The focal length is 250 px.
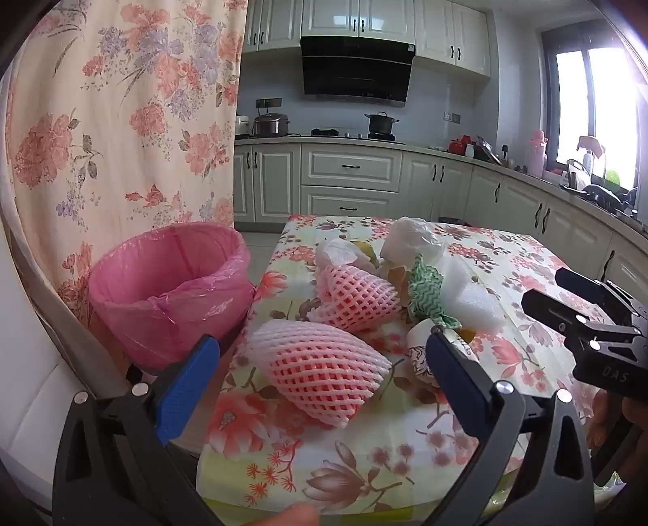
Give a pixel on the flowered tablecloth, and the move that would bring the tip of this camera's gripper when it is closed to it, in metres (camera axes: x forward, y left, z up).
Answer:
(506, 258), offset (0.348, -0.438, 0.055)

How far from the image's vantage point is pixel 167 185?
0.422 meters

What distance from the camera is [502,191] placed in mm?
1207

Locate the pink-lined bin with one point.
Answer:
(170, 287)

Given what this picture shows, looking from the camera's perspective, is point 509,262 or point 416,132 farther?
point 416,132

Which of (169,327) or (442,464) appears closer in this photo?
(442,464)

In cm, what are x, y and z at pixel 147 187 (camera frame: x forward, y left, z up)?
(37.8, 33.6, 15.2)

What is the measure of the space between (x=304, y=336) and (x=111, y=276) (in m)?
0.320

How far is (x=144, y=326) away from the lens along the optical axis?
0.196m

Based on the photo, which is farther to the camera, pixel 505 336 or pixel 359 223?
pixel 359 223

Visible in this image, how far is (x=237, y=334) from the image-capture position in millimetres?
291

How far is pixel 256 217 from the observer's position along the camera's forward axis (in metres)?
1.993

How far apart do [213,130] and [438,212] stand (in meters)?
1.731

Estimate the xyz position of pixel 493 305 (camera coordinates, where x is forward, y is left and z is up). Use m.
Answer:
(0.242, -0.202, -0.045)

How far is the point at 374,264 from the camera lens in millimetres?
320

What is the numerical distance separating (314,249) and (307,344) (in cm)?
29.7

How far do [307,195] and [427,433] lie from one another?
1831 millimetres

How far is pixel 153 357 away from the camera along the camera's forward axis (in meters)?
0.218

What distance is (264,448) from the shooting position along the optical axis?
16.7cm
